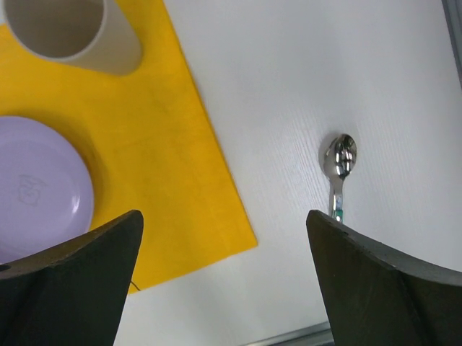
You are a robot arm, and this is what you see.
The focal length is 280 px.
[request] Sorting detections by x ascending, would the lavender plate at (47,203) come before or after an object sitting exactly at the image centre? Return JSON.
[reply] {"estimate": "before"}
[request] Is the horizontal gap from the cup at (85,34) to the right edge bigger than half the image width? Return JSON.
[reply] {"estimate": "yes"}
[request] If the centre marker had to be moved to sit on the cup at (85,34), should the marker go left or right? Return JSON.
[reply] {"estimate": "left"}
